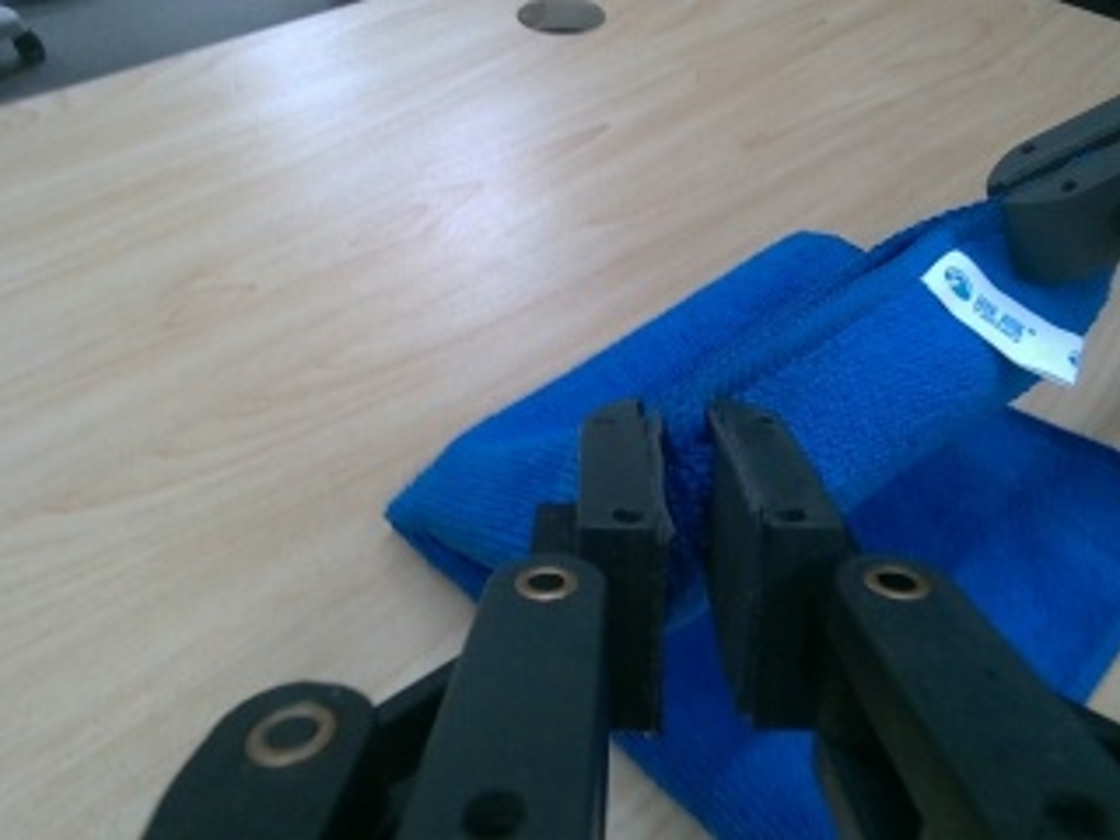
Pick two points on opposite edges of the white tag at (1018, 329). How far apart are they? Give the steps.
True size ≈ 3.5 cm
Edges: (933, 268), (1075, 370)
Apparent size = sqrt((1075 - 933)^2 + (370 - 268)^2) = 175 px
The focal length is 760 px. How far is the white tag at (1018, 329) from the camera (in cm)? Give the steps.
Distance = focal length * true size / apparent size = 760 * 3.5 / 175 = 15.2 cm
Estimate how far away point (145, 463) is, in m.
0.217
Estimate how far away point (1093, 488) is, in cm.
21.0
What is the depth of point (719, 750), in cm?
16.2
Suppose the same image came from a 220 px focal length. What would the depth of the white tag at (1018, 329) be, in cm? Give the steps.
Distance = focal length * true size / apparent size = 220 * 3.5 / 175 = 4.4 cm
